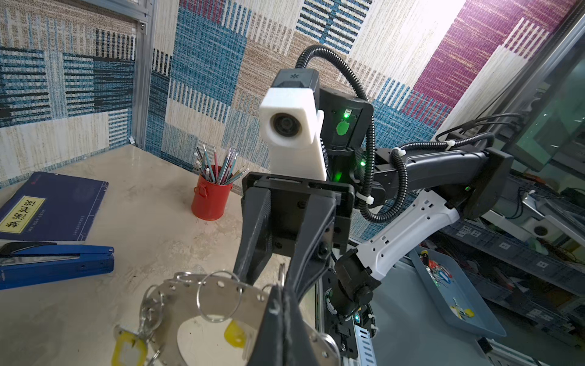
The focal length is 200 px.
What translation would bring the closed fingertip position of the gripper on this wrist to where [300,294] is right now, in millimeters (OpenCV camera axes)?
(13, 20, 37)

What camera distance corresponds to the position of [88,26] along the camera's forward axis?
0.484 meters

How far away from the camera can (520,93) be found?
53.0 centimetres

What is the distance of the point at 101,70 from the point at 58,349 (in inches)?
23.28

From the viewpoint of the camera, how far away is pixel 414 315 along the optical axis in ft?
1.918

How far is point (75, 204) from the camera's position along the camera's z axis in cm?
44.3

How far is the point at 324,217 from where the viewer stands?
0.148m

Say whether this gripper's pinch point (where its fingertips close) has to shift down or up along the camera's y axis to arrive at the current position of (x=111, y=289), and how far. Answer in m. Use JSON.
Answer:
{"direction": "down", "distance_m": 0.132}

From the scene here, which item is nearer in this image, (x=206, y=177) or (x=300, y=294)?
(x=300, y=294)

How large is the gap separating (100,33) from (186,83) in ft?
0.722

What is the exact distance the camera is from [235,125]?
2.285 ft

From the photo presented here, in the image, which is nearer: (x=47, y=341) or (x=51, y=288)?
(x=47, y=341)

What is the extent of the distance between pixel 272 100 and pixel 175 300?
0.410 feet

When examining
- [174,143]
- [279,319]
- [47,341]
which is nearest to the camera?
[279,319]

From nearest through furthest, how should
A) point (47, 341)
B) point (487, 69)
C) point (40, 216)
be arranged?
1. point (47, 341)
2. point (40, 216)
3. point (487, 69)

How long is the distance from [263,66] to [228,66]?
0.111 meters

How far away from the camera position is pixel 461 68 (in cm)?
54.7

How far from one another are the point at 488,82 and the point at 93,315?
98.8cm

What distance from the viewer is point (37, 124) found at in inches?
18.23

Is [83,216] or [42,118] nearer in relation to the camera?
[83,216]

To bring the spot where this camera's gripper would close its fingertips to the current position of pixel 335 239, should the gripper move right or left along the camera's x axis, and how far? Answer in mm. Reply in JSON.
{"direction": "right", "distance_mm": 52}

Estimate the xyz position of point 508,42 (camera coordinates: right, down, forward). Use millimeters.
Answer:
(572, -314, 515)

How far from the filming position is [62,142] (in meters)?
0.527

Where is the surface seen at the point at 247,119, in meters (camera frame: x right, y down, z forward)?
(-0.112, -0.176, 0.682)

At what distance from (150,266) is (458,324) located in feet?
2.739

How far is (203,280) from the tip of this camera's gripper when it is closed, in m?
0.044

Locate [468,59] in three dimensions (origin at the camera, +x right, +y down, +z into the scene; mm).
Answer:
(495, -288, 537)
